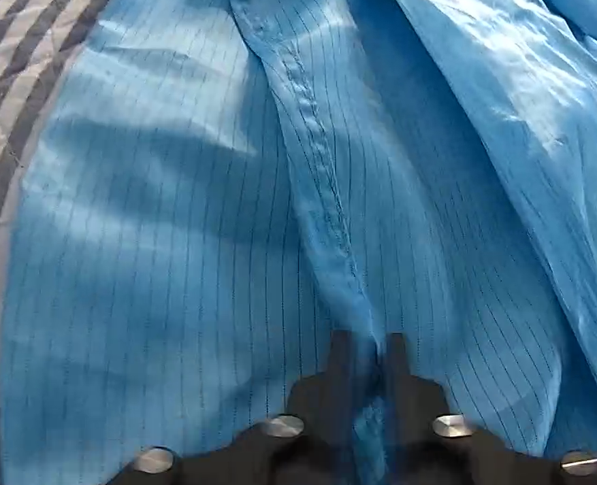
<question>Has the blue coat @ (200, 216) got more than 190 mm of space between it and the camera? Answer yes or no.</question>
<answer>No</answer>
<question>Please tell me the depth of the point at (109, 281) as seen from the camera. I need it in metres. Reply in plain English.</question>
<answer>The z-distance from the camera to the point at (109, 281) is 0.107 m.</answer>
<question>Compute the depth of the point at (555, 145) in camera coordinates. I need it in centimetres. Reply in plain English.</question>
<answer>Measured from the camera, the point at (555, 145) is 20.4 cm away.</answer>
